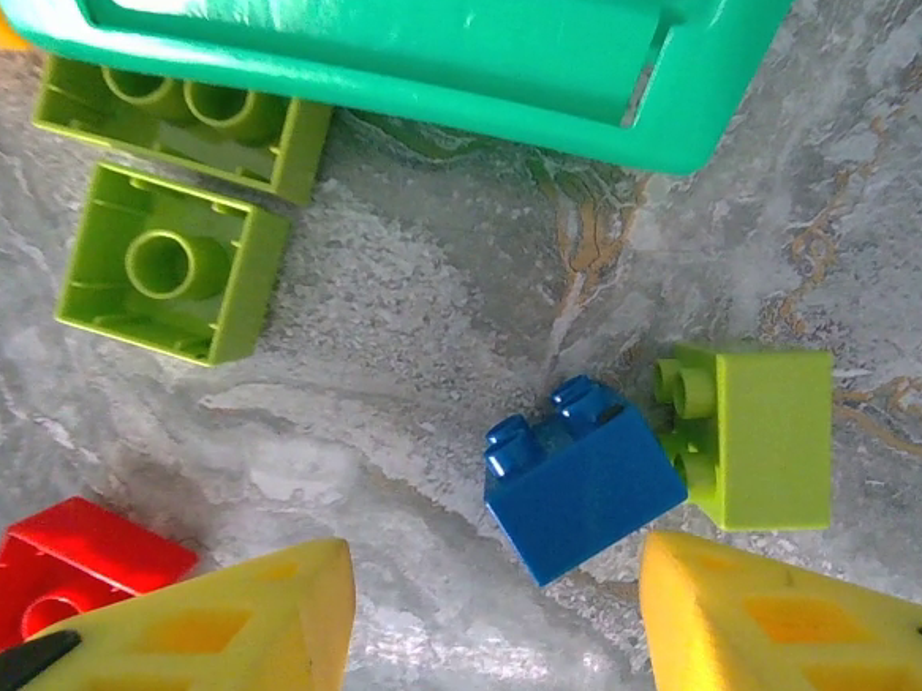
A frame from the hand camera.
Scrolling through this picture from its upper end, which of the lime green lego at <747, 445> or the red lego at <71, 558> do you come across first? -> the lime green lego
If the image were flipped left-to-right, on which side of the blue brick at <578, 479> would the red lego at <71, 558> be, right or left? -> right
When listing objects in order starting from the image's right edge, does the red lego at <71, 558> come before or after the gripper? -> after
Is it wrong to say that the lime green lego at <747, 445> sits left of the blue brick at <578, 479> from the camera's point of view? -> yes
Mirror this picture across its vertical midline: is the lime green lego at <747, 445> now right or left of centre? -> left
